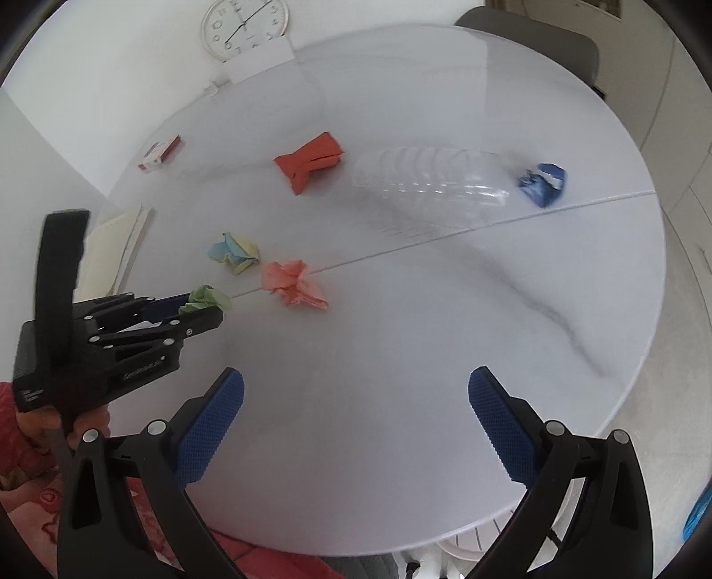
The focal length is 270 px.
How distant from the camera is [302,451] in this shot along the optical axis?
0.600 feet

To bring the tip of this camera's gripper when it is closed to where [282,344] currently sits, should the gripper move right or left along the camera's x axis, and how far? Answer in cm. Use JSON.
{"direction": "left", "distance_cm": 6.3}

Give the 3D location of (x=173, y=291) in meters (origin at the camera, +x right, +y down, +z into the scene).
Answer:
(-0.222, -0.001, 0.280)

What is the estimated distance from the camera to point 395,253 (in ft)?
0.75

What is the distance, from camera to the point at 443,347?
19.1 cm

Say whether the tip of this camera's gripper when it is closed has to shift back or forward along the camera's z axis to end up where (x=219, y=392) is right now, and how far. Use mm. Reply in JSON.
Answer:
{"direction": "back", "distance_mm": 42}

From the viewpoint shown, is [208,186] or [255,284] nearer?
[255,284]

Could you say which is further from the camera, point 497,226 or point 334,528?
point 497,226

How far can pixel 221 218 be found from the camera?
0.997 ft

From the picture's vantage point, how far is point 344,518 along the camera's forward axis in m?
0.15

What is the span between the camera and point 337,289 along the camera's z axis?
0.749ft

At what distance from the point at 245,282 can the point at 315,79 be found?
0.45 metres

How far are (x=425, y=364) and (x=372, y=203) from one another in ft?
0.51

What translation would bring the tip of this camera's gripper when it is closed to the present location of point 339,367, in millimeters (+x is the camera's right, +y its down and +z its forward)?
(-14, 21, 73)

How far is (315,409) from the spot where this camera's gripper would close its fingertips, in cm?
8.9

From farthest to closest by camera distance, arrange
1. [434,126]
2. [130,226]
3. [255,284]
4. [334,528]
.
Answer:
1. [130,226]
2. [434,126]
3. [255,284]
4. [334,528]

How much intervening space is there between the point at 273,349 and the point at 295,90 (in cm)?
47.7

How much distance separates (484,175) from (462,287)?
0.13 metres

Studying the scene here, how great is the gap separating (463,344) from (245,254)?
0.685 feet

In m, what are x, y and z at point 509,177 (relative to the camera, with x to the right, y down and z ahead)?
(0.158, -0.118, 0.233)

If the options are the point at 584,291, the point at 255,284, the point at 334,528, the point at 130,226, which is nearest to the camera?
the point at 334,528

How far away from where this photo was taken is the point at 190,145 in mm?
438

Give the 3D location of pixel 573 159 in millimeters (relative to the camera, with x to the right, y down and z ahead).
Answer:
(263, -161, 224)

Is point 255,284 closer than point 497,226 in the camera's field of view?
No

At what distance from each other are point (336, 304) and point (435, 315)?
0.08 m

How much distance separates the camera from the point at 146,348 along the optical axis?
11.8 centimetres

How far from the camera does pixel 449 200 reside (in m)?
0.24
